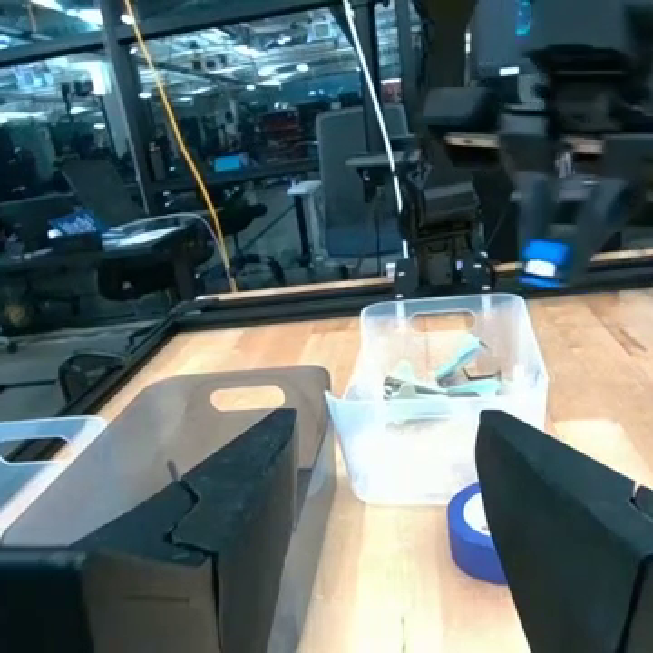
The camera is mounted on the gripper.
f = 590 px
1. How far to go forward till I'm level with the blue tape roll located at column 474, row 550?
Looking down the gripper's axis, the fingertips are behind the blue tape roll located at column 474, row 550 by 176 millimeters.
2. Relative to the gripper's current aim, how far over and up or down is the blue tape roll located at column 474, row 550?
Getting the TCP in line with the blue tape roll located at column 474, row 550 takes 71 millimeters to the right and 176 millimeters down.
